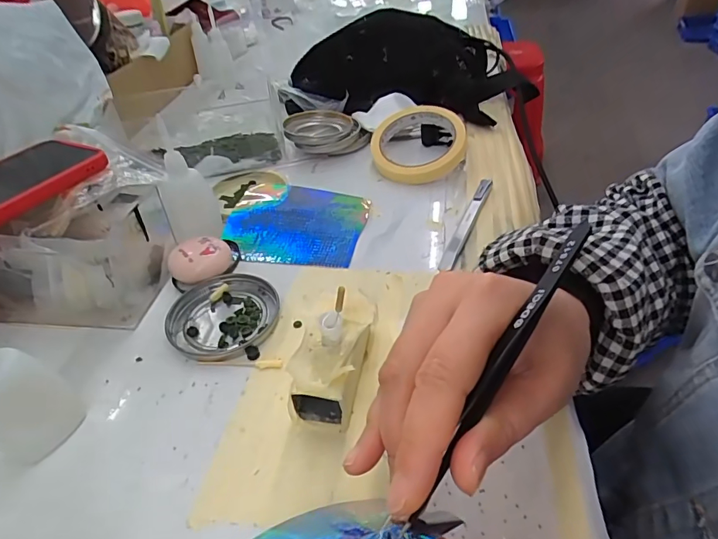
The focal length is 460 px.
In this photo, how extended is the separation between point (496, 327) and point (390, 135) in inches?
15.27

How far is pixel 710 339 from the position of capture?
0.794ft

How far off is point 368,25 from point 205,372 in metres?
0.53

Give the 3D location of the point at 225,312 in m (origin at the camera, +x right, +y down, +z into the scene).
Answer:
(-0.100, 0.032, 0.340)

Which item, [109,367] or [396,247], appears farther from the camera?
[396,247]

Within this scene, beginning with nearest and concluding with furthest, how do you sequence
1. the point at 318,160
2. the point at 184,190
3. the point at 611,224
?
the point at 611,224, the point at 184,190, the point at 318,160

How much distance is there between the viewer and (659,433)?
0.28m

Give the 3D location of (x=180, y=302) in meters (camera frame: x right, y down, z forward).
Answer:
(-0.137, 0.025, 0.349)

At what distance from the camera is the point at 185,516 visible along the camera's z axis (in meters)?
0.23

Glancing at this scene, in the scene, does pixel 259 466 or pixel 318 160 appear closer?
pixel 259 466

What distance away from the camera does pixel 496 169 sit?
469 mm

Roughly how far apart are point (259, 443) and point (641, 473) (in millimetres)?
241

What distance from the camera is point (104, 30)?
578 mm

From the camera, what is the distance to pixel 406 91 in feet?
1.90

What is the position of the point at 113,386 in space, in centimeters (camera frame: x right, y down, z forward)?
(-16.0, 7.7, 29.8)

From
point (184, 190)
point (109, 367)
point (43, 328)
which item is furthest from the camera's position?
point (184, 190)

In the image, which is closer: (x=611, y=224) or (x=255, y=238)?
(x=611, y=224)

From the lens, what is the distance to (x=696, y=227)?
0.29 metres

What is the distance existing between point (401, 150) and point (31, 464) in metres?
0.44

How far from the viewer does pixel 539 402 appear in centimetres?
17.3

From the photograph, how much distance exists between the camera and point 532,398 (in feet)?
0.57

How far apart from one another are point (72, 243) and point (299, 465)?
0.712 feet

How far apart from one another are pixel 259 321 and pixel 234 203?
16.9 centimetres
